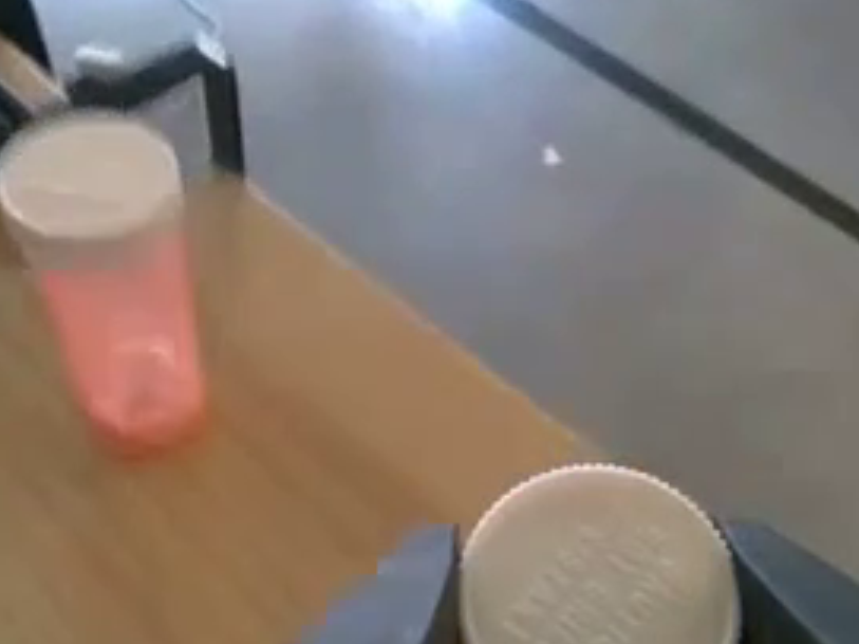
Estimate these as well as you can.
Query: Pushing it away from the image centre, which direction does the yellow bottle seen at (600, 591) go: left or right?
Result: Right.
Query: A scanner reads this picture one horizontal line at a time, beginning with the top line. Which of the red-pink bottle seen at (87, 182) or the yellow bottle seen at (600, 591) does it reach first?
Result: The red-pink bottle.
Query: To centre the yellow bottle seen at (600, 591) in a zoomed-in view, which direction should the image itself be dragged, right or left?
Result: Left.
Query: Which is safer from a crop that removes the top part of the photo, the yellow bottle seen at (600, 591) or the red-pink bottle seen at (87, 182)?
Result: The yellow bottle.
